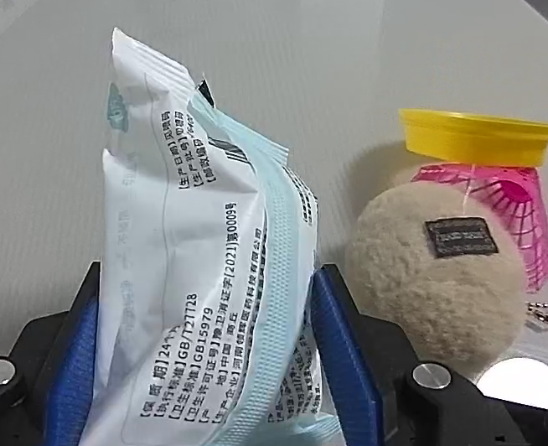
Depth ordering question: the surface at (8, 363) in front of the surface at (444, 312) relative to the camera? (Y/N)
Y
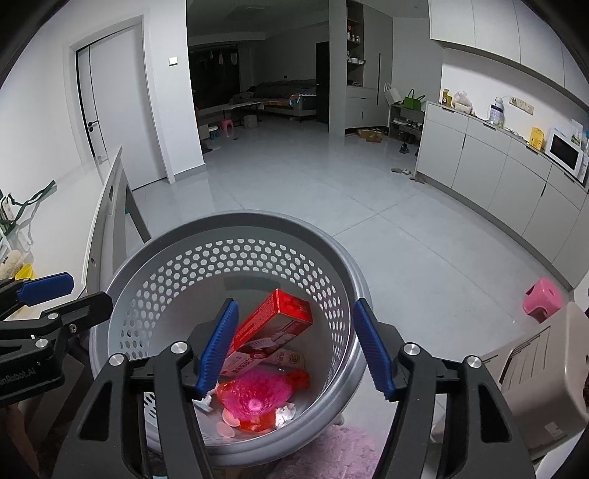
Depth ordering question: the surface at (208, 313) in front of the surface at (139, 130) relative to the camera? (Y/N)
Y
